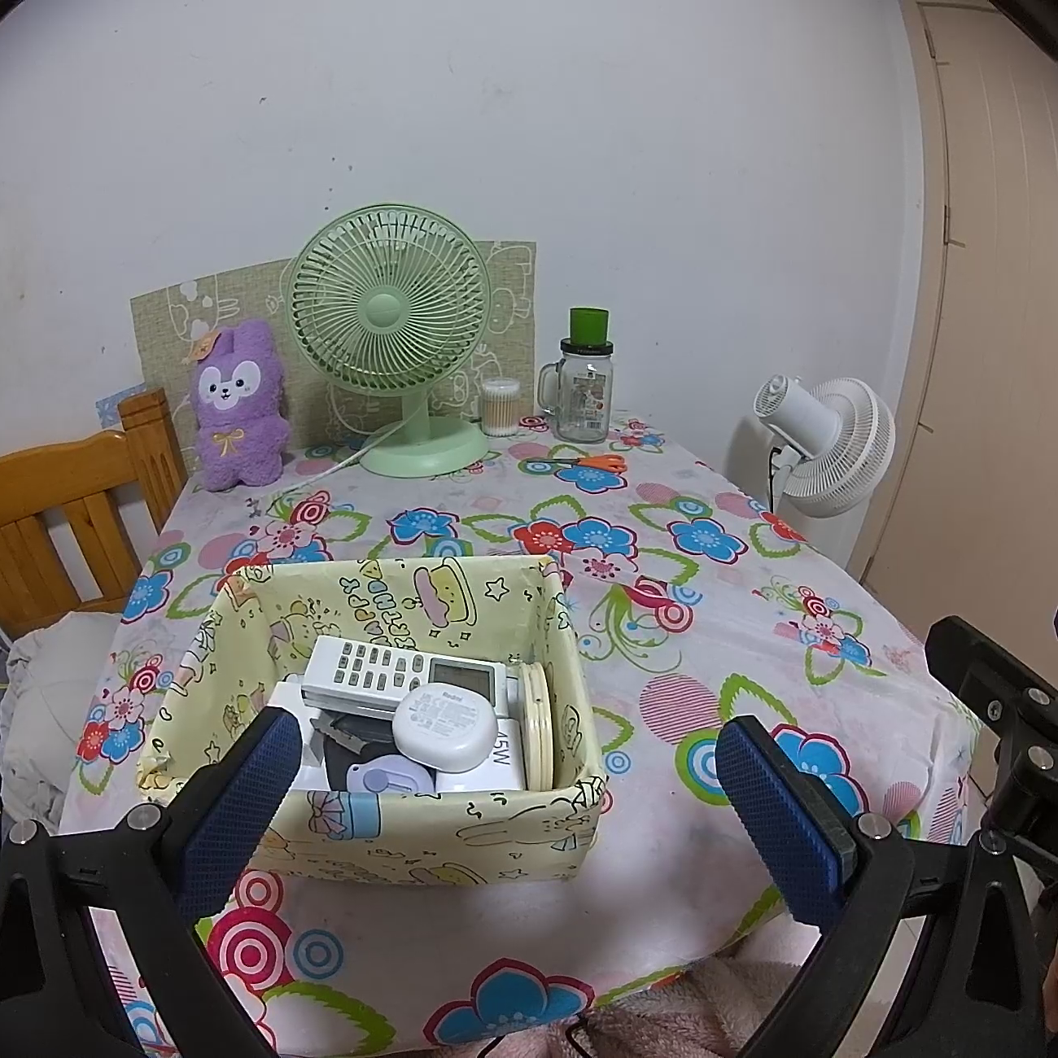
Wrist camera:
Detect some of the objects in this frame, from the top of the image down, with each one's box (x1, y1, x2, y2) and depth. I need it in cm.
green desk fan: [287, 203, 491, 478], 42.9 cm
purple plush toy: [190, 320, 290, 491], 55.4 cm
glass mason jar mug: [537, 339, 613, 444], 64.3 cm
white fan: [754, 375, 895, 518], 73.4 cm
cotton swab container: [481, 378, 521, 436], 67.6 cm
white remote control: [301, 636, 523, 720], 27.1 cm
white earbud case: [392, 683, 498, 773], 23.5 cm

